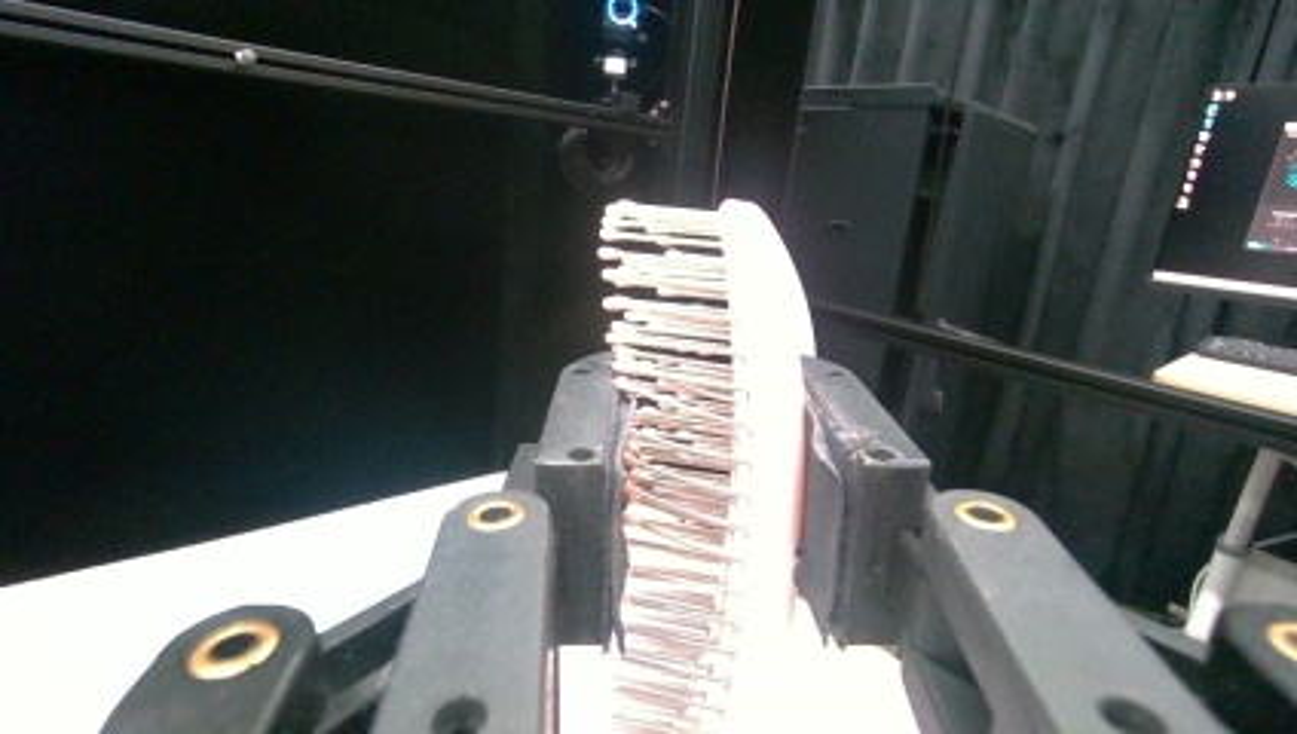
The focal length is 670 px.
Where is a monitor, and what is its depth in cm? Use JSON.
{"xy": [1228, 255], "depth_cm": 119.0}
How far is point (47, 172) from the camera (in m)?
0.80
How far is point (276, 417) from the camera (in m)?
1.05
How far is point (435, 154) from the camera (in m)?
1.10
